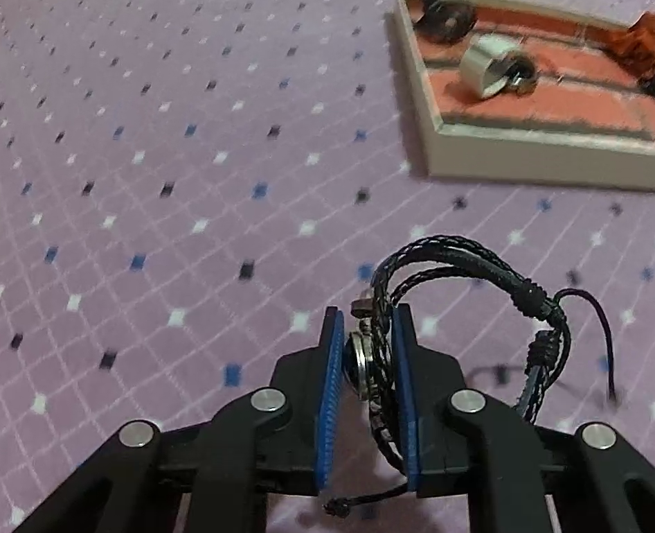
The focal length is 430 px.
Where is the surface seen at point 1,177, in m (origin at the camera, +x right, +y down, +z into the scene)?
(-0.224, -0.051, 0.224)

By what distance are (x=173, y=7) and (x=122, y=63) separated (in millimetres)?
125

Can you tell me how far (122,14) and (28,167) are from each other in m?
0.258

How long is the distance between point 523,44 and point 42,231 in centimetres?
41.5

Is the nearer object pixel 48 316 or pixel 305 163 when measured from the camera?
pixel 48 316

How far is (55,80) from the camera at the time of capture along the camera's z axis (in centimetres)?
29.7

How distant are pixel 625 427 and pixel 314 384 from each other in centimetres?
14.5

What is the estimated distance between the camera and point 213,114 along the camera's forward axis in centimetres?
25.7

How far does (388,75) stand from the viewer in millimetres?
290

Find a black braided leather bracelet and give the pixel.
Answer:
[478,290]

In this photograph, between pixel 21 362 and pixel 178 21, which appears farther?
pixel 178 21

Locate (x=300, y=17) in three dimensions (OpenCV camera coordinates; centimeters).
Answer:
(-2.9, -22.7, 34.7)

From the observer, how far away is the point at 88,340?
0.162 meters

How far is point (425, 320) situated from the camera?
0.175 metres

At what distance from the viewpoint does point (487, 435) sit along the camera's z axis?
0.220 ft

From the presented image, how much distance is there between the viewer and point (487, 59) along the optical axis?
0.248 meters

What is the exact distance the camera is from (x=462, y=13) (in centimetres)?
30.4

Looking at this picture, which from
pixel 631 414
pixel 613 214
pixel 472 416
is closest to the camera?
pixel 472 416
